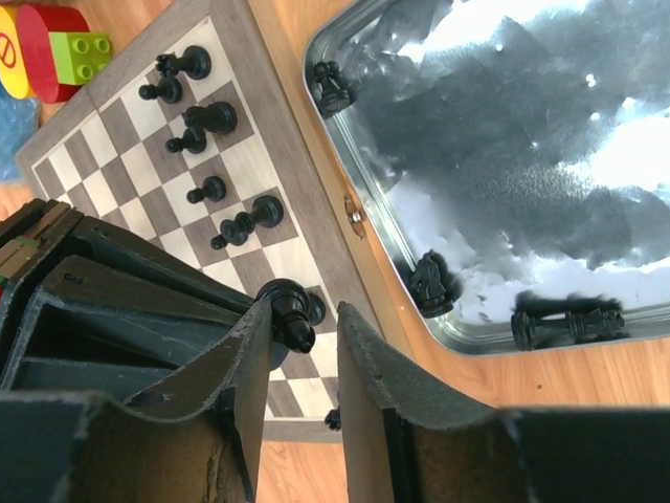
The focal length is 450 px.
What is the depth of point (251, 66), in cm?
23.1
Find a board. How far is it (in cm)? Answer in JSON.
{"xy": [95, 161], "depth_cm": 33.1}
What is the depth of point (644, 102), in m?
0.170
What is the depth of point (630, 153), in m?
0.179
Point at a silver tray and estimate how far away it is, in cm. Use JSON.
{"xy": [536, 135], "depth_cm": 19.3}
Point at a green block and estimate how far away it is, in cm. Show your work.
Location: (83, 49)
Opposite edges: (80, 33), (80, 84)
Size in the image = 84 − 33 = 51 px
Actual size ≈ 3.2 cm
Distance = focal length × actual size ÷ size in the image = 450 × 3.2 ÷ 51 = 28.2 cm
